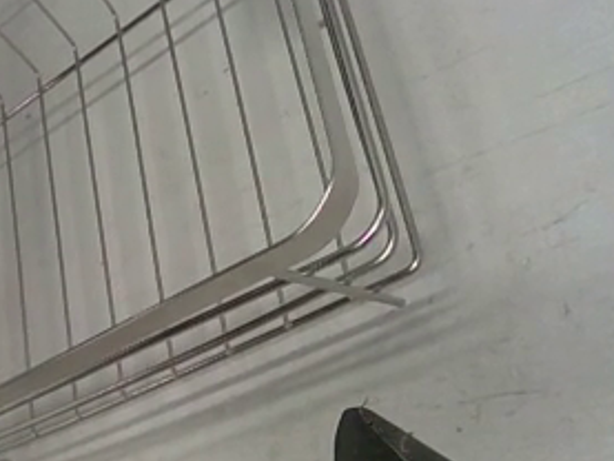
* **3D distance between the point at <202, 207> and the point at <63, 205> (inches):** 4.2
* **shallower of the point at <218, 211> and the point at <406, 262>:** point at <406, 262>
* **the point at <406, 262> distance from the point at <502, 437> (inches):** 3.1
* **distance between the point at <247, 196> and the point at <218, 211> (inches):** 0.7
